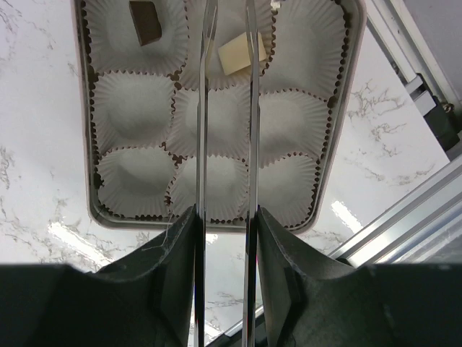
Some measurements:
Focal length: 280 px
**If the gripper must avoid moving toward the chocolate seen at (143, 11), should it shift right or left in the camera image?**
Right

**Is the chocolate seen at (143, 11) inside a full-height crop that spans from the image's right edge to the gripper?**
No

